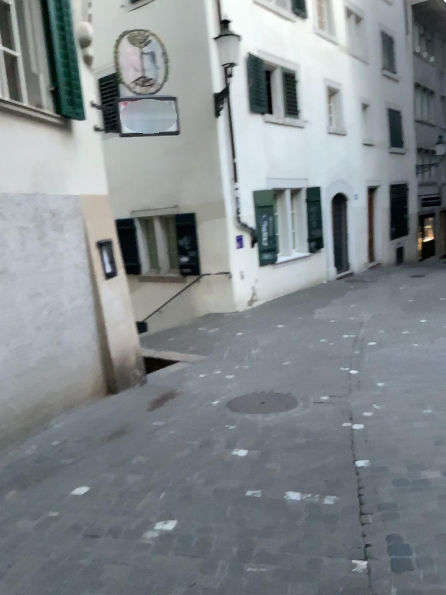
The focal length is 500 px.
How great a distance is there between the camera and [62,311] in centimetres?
484

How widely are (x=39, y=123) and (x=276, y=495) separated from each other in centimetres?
374

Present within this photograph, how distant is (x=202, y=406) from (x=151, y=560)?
2.48 metres

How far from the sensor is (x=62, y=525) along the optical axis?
105 inches

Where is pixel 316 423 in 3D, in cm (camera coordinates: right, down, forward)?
(79, 111, 420)

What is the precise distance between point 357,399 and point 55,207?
11.2 ft

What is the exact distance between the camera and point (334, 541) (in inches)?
96.3

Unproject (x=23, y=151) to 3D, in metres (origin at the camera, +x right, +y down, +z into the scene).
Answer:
(-1.70, -1.20, 4.28)

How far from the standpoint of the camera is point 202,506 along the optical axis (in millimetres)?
2822

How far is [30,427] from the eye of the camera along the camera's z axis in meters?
4.19

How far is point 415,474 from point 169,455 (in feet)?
5.46

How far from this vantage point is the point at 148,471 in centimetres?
334

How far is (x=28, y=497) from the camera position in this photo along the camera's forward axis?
301 centimetres

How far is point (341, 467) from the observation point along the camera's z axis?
332cm

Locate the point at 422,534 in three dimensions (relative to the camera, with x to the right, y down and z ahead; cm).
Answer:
(99, 120, 247)

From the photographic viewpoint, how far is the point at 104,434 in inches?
162
